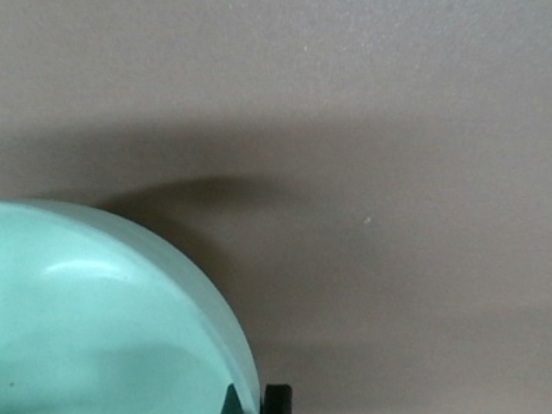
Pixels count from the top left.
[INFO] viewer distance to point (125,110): 17.9 centimetres
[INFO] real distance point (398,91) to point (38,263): 12.9 centimetres
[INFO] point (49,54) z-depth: 17.6 centimetres
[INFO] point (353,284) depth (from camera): 18.9 centimetres
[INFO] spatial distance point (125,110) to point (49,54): 2.9 centimetres
